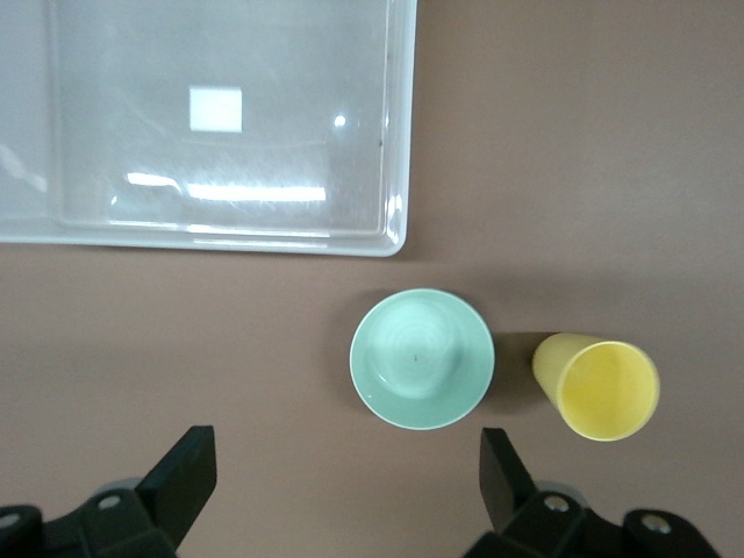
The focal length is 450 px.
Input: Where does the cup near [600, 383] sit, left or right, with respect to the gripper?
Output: Right.
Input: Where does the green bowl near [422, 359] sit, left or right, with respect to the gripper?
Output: Right.
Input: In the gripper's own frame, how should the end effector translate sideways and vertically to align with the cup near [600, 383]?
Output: Right: 20.7 cm; down: 4.5 cm.
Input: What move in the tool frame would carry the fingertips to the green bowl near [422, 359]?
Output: Right: 5.3 cm; down: 3.0 cm; forward: 25.1 cm.
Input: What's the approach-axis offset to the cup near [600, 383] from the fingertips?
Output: About 22.6 cm.
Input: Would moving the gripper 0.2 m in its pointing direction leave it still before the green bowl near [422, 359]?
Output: Yes.
